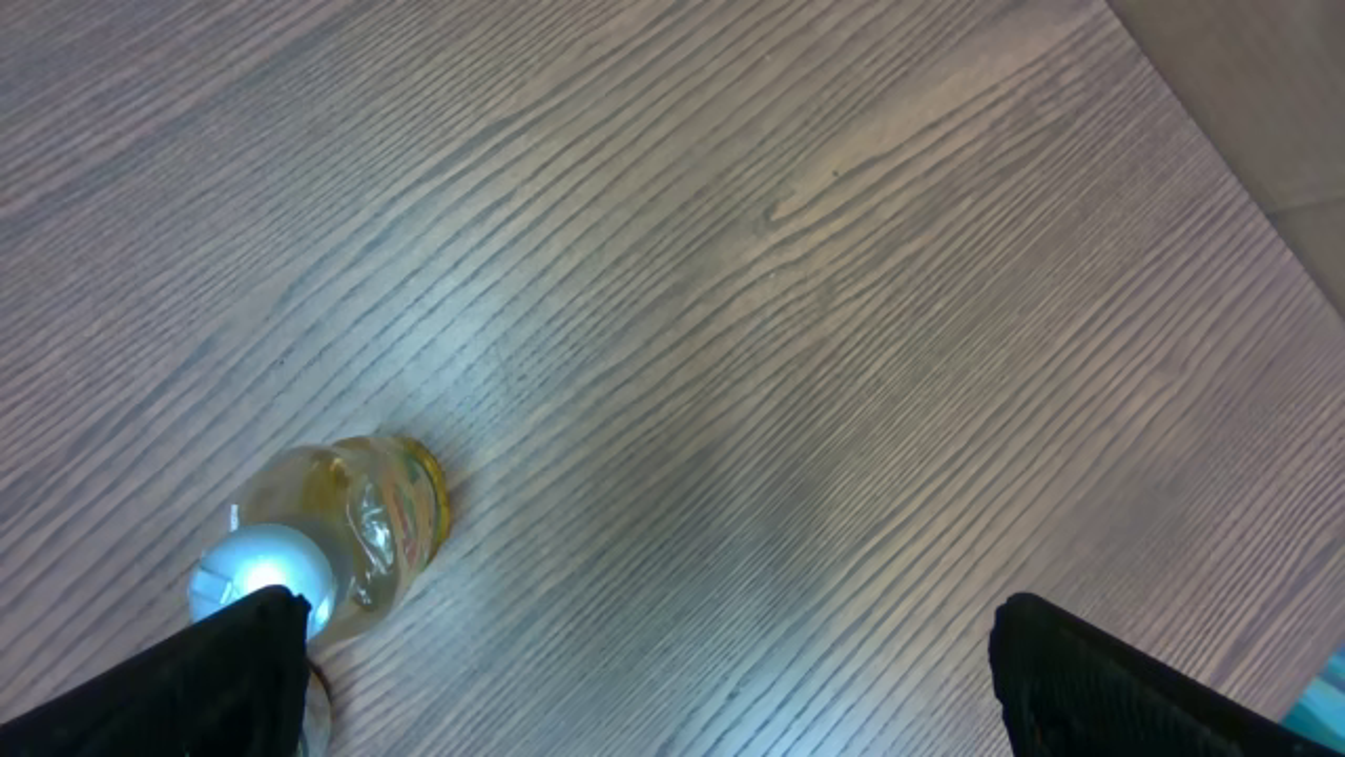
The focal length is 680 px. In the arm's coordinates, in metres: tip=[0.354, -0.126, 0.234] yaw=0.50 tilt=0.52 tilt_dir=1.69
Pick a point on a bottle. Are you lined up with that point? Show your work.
Bottle: at (339, 514)
Where the gripper would land: (565, 472)
Error right in the image ~ -0.075 m
Error up in the image ~ -0.001 m
Image right, in the arm's axes = (cos(yaw), sin(yaw)) = (cos(0.50), sin(0.50)) = (0.878, 0.479)
Image up, in the arm's axes = (-sin(yaw), cos(yaw)) = (-0.479, 0.878)
Move = error right * image right + error up * image up = -0.075 * (0.878, 0.479) + (-0.001) * (-0.479, 0.878) = (-0.065, -0.037) m
Goal = tip + move = (0.354, -0.126) + (-0.065, -0.037) = (0.289, -0.163) m
Distance to move = sqrt((-0.065)**2 + (-0.037)**2) = 0.075 m
Lined up (within 0.02 m)? 0.075 >= 0.02, so no
